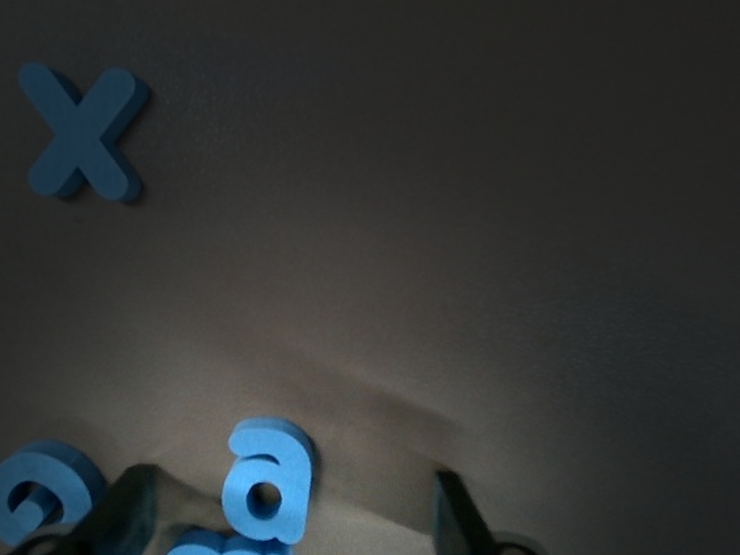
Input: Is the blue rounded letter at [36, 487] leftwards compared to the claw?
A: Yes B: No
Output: A: Yes
